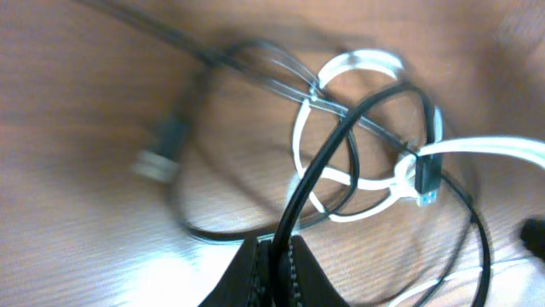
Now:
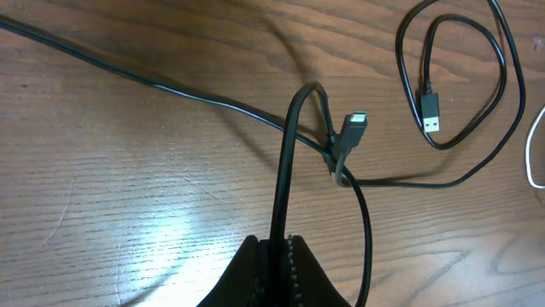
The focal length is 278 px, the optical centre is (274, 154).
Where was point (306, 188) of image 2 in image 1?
hidden
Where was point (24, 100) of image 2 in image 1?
out of view
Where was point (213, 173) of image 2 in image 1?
[68, 291]
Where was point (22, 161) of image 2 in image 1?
out of view
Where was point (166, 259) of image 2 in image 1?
out of view
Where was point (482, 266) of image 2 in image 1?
out of view
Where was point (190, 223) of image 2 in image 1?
out of view
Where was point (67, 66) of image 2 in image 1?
out of view
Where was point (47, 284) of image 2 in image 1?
out of view
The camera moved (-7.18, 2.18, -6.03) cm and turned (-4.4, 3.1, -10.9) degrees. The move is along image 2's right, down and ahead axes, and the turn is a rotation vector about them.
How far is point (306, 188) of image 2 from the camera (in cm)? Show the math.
In image 1: hidden, so can't triangulate
Estimated depth ≈ 21.5 cm
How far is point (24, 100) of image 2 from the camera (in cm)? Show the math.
In image 1: out of view, so can't triangulate
Estimated depth ≈ 14.5 cm
